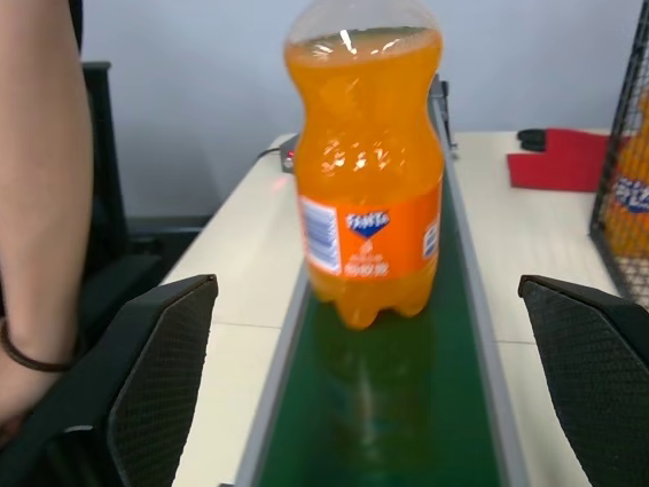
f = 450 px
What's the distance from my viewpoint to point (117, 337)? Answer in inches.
2.7 inches.
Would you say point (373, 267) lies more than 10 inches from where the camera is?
Nope.
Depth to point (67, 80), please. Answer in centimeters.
32.4 centimeters.
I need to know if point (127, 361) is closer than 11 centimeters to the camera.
Yep.
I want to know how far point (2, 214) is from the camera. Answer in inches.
12.4 inches.
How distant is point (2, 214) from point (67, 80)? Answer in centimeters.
10.5 centimeters.
